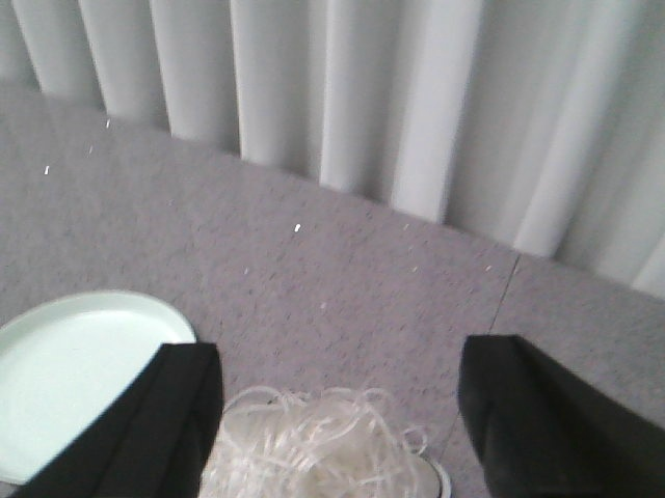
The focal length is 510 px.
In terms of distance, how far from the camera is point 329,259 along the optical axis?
0.58 metres

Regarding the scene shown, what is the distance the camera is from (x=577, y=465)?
73 mm

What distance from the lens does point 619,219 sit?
574mm

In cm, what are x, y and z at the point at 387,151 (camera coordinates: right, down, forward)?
(7.5, -11.0, 66.3)

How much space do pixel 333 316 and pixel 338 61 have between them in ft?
0.95

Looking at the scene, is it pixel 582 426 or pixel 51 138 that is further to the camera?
pixel 51 138

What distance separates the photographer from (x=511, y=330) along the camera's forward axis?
513 mm

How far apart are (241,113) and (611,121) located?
440 mm

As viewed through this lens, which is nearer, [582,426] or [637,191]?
[582,426]

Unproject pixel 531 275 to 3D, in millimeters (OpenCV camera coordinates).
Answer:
(227, 43, 577)

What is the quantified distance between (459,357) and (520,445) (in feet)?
1.39

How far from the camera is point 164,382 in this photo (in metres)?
0.09

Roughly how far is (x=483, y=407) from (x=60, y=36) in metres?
0.89

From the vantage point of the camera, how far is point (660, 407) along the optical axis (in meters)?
0.45

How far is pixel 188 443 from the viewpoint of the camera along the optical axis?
0.08 meters

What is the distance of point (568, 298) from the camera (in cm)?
55.2

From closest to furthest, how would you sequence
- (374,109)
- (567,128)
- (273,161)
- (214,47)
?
(567,128)
(374,109)
(214,47)
(273,161)

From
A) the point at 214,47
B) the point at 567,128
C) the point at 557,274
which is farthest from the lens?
the point at 214,47

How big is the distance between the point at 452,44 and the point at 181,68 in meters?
0.38

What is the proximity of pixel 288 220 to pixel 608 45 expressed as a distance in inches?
14.73

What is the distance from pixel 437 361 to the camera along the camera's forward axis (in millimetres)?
478

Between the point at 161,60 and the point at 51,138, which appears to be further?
the point at 51,138

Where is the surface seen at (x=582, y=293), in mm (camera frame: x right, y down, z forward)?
(275, 61, 561)
